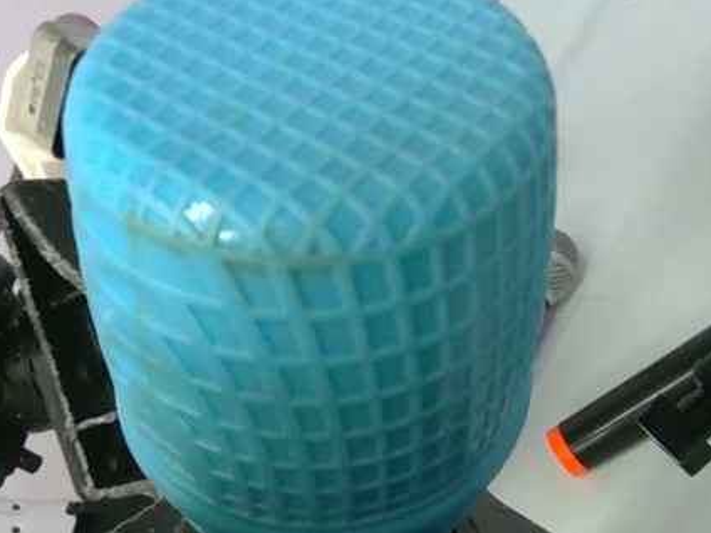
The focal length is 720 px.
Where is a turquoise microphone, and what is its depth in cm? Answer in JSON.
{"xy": [311, 108], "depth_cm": 5.6}
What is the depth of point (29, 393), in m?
0.31
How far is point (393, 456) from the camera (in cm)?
6.9
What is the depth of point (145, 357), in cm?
6.5
